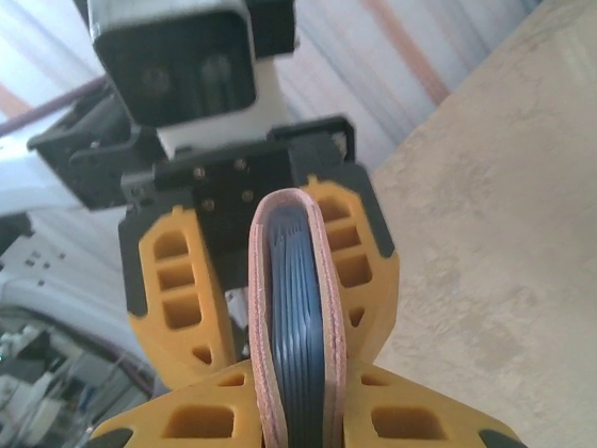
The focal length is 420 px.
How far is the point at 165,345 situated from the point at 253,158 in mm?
74

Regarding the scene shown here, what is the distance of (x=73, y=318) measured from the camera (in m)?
0.42

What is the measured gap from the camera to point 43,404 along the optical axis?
0.84 m

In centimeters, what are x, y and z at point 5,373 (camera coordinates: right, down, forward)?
(-81.7, 41.8, 116.7)

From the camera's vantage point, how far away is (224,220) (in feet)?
0.56

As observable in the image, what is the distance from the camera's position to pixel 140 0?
11.0 centimetres

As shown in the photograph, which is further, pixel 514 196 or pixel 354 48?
pixel 354 48

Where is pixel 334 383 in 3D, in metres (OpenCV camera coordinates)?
(0.006, 0.026, 0.067)

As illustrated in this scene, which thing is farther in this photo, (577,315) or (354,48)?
(354,48)

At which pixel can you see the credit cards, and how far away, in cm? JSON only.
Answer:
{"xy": [293, 328], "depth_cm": 7.1}

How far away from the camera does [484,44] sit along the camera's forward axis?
765 millimetres

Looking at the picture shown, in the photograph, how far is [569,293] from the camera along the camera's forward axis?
349mm

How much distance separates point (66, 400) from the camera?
1006mm

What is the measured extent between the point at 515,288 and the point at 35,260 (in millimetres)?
460

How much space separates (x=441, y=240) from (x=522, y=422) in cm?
23.1

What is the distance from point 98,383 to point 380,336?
107.5 cm

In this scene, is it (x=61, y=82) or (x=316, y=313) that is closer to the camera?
(x=316, y=313)

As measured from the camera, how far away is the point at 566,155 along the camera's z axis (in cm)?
45.1
